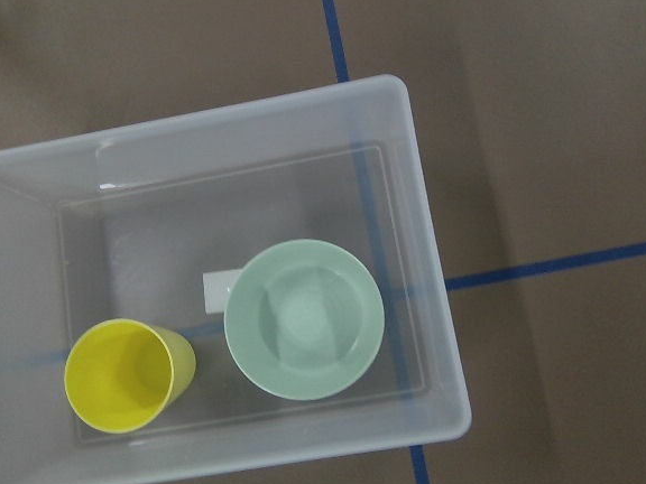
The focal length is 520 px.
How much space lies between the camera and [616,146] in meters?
0.433

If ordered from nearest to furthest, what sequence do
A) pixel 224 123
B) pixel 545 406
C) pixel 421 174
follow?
pixel 421 174 < pixel 224 123 < pixel 545 406

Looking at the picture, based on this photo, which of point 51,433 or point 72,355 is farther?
point 51,433

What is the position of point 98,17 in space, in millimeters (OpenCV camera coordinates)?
(-212, -213, 490)

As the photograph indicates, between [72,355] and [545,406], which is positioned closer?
[72,355]

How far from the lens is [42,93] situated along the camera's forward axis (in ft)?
1.587

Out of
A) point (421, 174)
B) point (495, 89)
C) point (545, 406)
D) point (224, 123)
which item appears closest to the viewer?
point (421, 174)

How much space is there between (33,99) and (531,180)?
0.454 metres

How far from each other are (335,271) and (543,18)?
0.938 ft

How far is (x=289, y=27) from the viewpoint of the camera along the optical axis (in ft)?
1.550

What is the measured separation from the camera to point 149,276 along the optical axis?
1.475 ft

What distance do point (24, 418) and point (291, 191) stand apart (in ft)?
0.892

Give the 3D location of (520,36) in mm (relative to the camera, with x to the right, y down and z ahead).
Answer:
(172, -179, 453)

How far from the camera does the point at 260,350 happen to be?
16.65 inches

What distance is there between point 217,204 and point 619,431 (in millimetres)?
371

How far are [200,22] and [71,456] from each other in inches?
15.39

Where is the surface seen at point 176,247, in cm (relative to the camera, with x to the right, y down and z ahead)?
(-12.7, 0.4, 45.1)

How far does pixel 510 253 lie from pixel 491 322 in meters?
0.058

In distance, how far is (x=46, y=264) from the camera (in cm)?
44.4

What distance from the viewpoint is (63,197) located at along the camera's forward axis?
0.459 metres

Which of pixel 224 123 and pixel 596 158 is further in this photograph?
pixel 596 158

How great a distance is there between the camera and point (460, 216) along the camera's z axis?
0.435 meters

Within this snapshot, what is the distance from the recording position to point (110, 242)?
0.456 m
